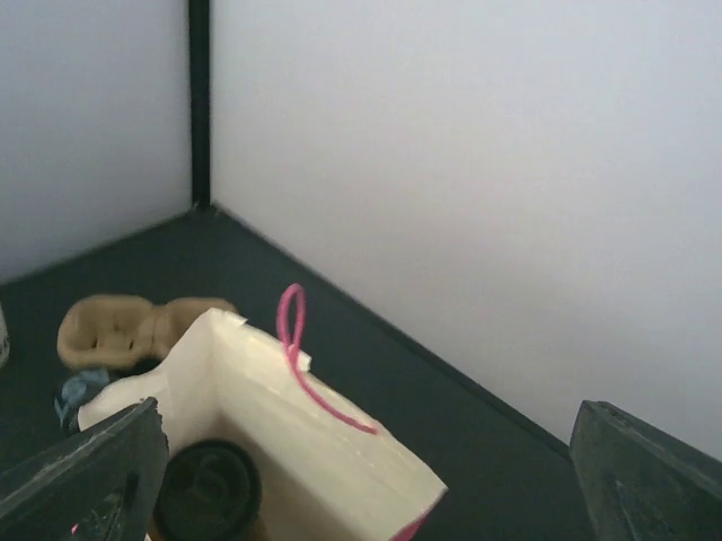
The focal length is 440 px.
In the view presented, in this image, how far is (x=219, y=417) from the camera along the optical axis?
0.41 m

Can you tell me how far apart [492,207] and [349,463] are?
376mm

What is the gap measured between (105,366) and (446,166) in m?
0.50

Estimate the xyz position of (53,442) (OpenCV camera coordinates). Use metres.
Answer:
(-0.342, 0.193, 0.493)

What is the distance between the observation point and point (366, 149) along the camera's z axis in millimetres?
653

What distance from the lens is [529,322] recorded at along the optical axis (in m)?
0.61

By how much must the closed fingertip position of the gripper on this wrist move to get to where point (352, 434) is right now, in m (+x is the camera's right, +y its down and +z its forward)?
(-0.006, 0.083, 0.219)

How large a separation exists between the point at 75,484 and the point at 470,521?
0.56 metres

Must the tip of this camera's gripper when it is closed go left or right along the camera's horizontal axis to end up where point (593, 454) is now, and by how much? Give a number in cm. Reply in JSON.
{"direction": "right", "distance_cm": 4.4}

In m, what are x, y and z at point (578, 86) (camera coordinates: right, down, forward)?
(0.232, -0.195, 0.457)

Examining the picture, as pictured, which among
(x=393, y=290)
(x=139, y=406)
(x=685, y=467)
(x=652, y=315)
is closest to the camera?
(x=685, y=467)

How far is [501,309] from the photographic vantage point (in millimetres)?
625

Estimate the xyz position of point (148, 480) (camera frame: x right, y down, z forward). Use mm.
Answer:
(-42, 42, 88)

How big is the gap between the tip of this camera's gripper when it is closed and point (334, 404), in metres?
0.23

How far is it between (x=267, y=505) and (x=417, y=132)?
48.2cm

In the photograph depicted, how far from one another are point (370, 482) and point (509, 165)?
1.297 ft

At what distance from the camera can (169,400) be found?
0.34 m

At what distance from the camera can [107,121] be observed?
70.5cm

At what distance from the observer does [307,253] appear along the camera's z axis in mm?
834

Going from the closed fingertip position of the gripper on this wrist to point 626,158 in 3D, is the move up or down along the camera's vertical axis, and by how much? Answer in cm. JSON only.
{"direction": "up", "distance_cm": 15.2}

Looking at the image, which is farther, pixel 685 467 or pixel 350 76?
pixel 350 76

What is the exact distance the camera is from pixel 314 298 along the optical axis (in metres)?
0.76

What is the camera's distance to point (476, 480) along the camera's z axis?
56.4 cm

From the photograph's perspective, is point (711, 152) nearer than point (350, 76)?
Yes

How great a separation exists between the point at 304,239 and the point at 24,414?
0.48 metres

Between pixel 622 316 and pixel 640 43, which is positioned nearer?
pixel 640 43

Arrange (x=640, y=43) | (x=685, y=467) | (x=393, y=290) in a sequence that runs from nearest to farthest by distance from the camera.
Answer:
(x=685, y=467) → (x=640, y=43) → (x=393, y=290)
